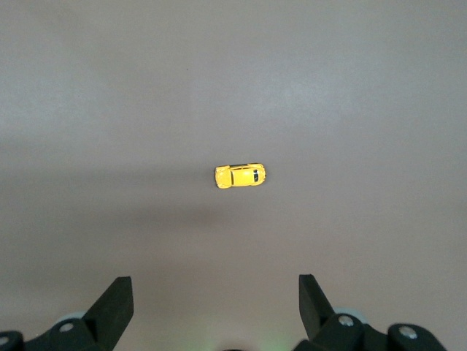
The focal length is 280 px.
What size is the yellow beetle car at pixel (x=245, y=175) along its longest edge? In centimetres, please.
Approx. 10.7 centimetres.
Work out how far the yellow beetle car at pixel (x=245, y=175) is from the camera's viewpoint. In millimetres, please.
Approx. 579 millimetres.
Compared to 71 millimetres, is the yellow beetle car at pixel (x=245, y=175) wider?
No.
